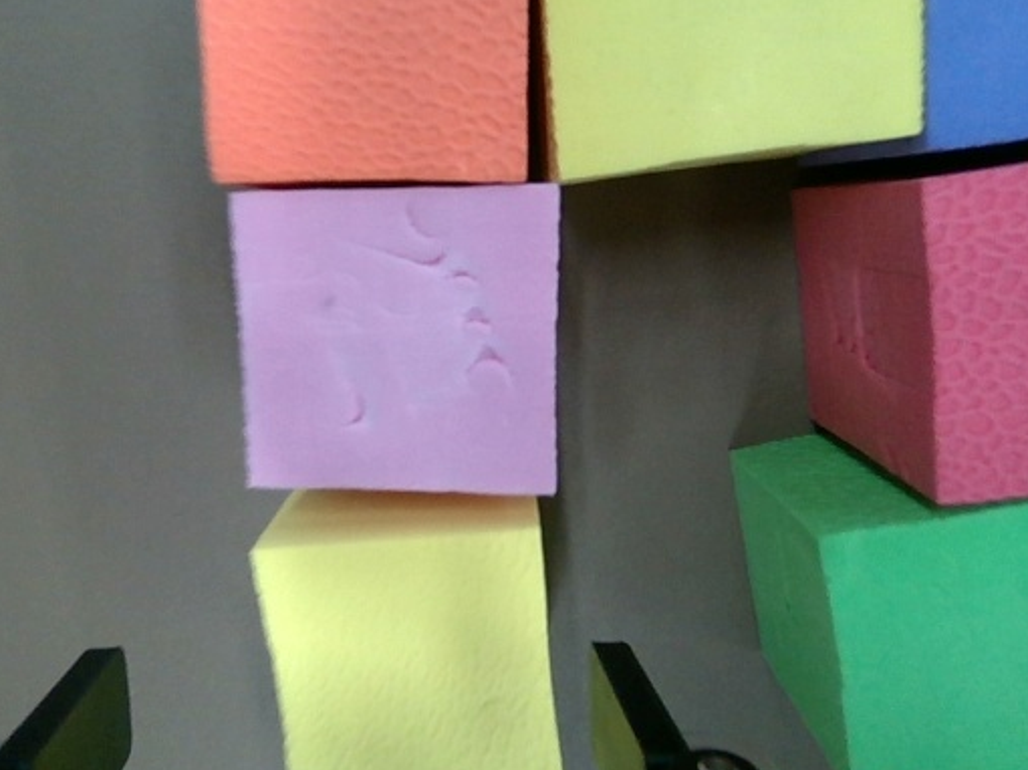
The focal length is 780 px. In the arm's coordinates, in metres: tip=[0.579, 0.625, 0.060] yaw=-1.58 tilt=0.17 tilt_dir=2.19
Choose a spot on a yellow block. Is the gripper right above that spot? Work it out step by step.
Yellow block: at (408, 642)
Spot straight below the gripper: (358, 658)
Gap right in the picture ~ 0.011 m
Gap up in the picture ~ 0.005 m
Picture right, in the arm's axes = (cos(yaw), sin(yaw)) = (cos(-1.58), sin(-1.58)) = (-0.009, -1.000)
Picture up, in the arm's axes = (-sin(yaw), cos(yaw)) = (1.000, -0.009)
Move = gap right * picture right + gap up * picture up = 0.011 * (-0.009, -1.000) + 0.005 * (1.000, -0.009) = (0.005, -0.011) m
Goal = tip + move = (0.579, 0.625) + (0.005, -0.011) = (0.584, 0.614) m
Length of the move = sqrt(0.005**2 + (-0.011)**2) = 0.012 m
Lined up (within 0.02 m)? 0.012 < 0.02, so yes
